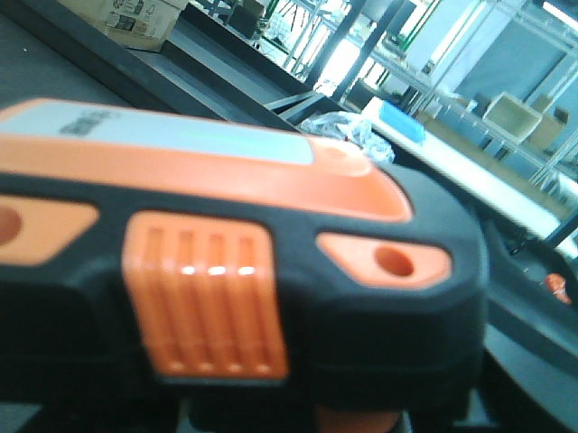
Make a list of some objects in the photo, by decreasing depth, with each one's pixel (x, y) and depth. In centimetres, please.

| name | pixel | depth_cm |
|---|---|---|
| clear plastic bag | [352, 127] | 147.4 |
| orange object | [340, 179] | 7.8 |
| orange object | [369, 262] | 6.3 |
| orange object | [32, 231] | 6.0 |
| orange object | [202, 292] | 5.9 |

